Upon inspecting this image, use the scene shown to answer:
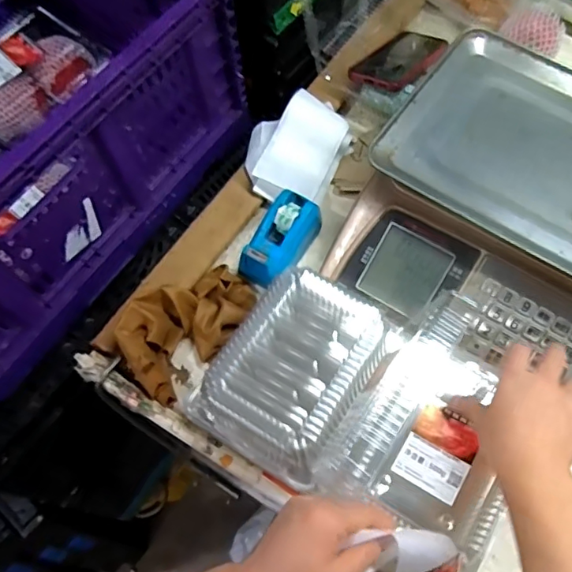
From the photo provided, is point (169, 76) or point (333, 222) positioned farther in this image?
point (333, 222)

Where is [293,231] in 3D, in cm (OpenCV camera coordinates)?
(1.0, -6.1, 60.4)

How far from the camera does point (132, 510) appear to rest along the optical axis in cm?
98.9

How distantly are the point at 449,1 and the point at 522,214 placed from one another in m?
0.400

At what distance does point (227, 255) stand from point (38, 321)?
8.92 inches

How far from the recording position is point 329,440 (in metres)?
0.457

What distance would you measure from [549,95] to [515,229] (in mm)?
172

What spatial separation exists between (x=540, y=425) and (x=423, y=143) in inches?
12.75

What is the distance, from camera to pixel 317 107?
0.673 meters

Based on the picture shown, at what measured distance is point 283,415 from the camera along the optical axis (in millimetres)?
461

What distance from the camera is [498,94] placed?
0.592m

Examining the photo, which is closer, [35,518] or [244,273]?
[244,273]

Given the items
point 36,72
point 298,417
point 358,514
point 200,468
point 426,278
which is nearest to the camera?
point 358,514

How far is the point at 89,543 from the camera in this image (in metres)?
0.950

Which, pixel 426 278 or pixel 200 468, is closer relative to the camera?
pixel 426 278

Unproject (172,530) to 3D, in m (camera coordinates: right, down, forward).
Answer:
(-0.282, 0.608, 1.274)

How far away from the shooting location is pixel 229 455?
529 mm

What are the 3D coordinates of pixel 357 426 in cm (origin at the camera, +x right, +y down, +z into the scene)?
(6.5, 12.7, 46.4)

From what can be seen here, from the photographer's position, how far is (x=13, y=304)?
0.570 metres

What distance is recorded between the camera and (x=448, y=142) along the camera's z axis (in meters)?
0.568

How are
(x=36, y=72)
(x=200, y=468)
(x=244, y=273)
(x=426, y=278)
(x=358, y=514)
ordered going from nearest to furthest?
1. (x=358, y=514)
2. (x=426, y=278)
3. (x=244, y=273)
4. (x=36, y=72)
5. (x=200, y=468)

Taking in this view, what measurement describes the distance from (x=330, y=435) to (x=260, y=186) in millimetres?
331

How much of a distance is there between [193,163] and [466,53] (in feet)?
1.155
